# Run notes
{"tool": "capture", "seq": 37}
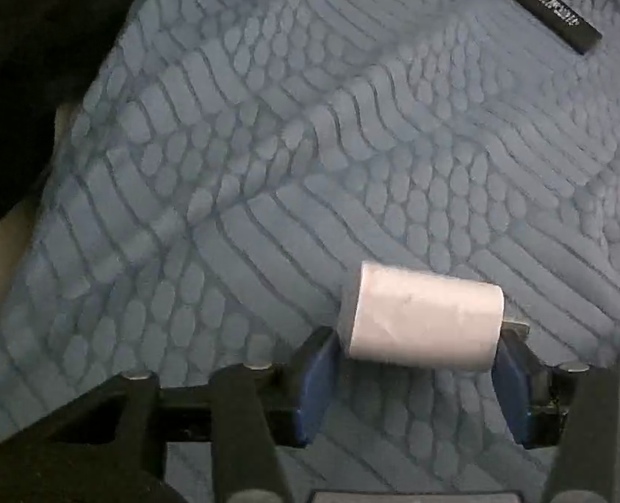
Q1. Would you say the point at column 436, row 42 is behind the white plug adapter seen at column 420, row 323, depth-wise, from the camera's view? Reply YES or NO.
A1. YES

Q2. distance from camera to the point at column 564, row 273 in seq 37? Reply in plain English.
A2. From where the picture was taken, the point at column 564, row 273 in seq 37 is about 21.1 cm away.

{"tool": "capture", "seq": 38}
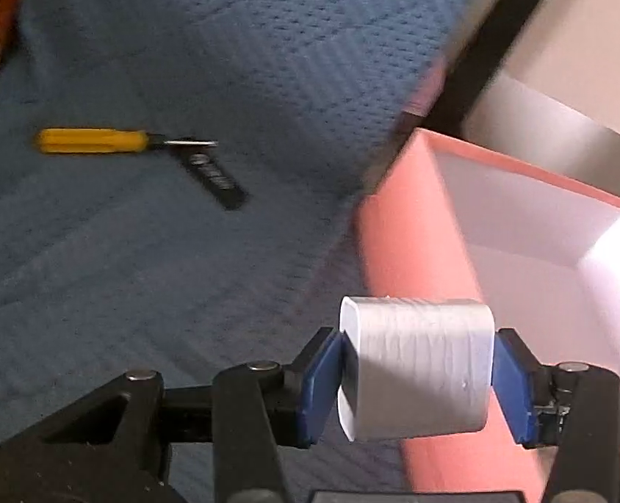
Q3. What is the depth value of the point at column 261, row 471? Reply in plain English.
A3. In camera coordinates, the point at column 261, row 471 has a depth of 7.2 cm.

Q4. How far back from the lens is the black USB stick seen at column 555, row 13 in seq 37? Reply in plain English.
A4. The camera's distance to the black USB stick seen at column 555, row 13 in seq 37 comes out to 29.1 cm.

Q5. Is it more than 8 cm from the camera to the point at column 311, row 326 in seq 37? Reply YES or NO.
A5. YES

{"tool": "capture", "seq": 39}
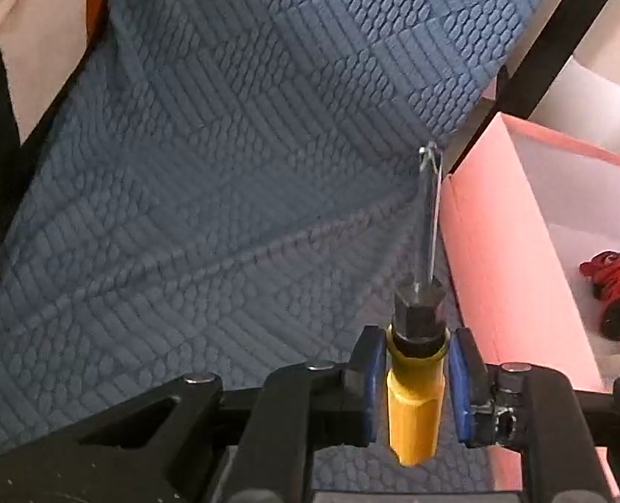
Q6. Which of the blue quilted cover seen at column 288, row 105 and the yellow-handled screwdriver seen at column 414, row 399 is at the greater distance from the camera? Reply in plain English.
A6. Of the blue quilted cover seen at column 288, row 105 and the yellow-handled screwdriver seen at column 414, row 399, the more remote from the camera is the blue quilted cover.

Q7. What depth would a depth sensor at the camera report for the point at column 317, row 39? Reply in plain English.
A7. The photo places the point at column 317, row 39 at a depth of 46.5 cm.

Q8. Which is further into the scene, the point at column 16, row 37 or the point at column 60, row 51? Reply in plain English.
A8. Comparing the point at column 16, row 37 with the point at column 60, row 51, the object at greater depth is the point at column 60, row 51.

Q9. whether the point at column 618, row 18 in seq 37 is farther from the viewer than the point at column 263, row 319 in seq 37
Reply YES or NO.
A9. YES

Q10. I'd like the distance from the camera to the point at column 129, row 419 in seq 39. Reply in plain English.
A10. The camera depth at the point at column 129, row 419 in seq 39 is 8.5 cm.

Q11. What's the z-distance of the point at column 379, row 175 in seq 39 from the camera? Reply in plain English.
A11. The camera sees the point at column 379, row 175 in seq 39 at a depth of 54.8 cm.

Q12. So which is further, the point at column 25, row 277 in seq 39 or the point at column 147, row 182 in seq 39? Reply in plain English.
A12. When the point at column 25, row 277 in seq 39 and the point at column 147, row 182 in seq 39 are compared by camera distance, the farther is the point at column 147, row 182 in seq 39.

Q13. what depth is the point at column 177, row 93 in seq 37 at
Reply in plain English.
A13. Along the camera's viewing axis, the point at column 177, row 93 in seq 37 is 22.3 cm out.

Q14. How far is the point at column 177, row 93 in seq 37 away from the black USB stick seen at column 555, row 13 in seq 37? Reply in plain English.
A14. A string stretched from the point at column 177, row 93 in seq 37 to the black USB stick seen at column 555, row 13 in seq 37 would measure 23.1 cm.

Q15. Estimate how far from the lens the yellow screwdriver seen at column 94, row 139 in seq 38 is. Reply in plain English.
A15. The camera is separated from the yellow screwdriver seen at column 94, row 139 in seq 38 by 45.2 cm.

